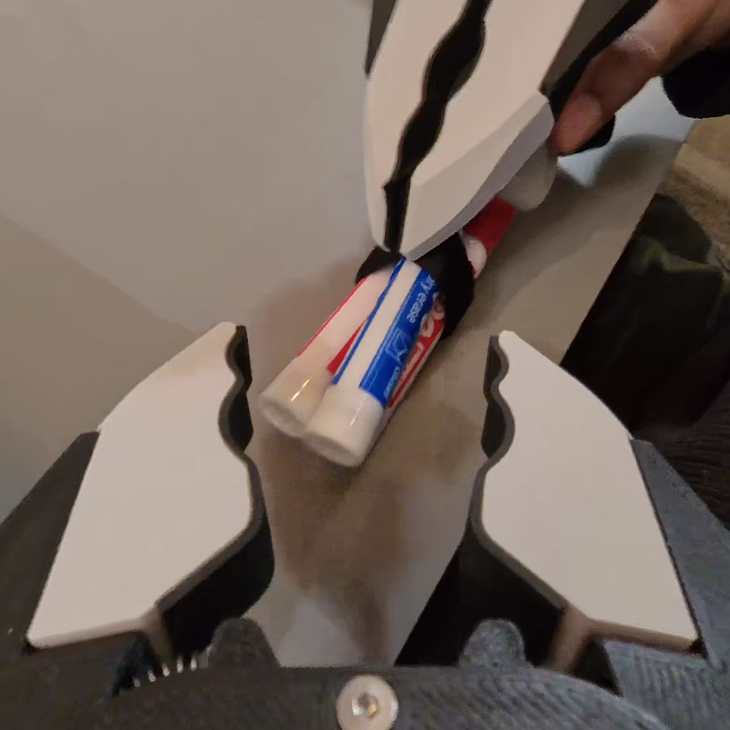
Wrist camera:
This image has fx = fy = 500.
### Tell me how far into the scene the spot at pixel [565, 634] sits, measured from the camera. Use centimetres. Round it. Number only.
6

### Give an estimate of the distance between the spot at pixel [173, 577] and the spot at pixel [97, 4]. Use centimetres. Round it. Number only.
31

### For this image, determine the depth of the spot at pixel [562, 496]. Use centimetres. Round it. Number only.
8

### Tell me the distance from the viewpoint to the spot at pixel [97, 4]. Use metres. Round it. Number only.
0.26

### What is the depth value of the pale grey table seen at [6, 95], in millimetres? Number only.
229

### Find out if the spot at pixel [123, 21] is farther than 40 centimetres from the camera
no

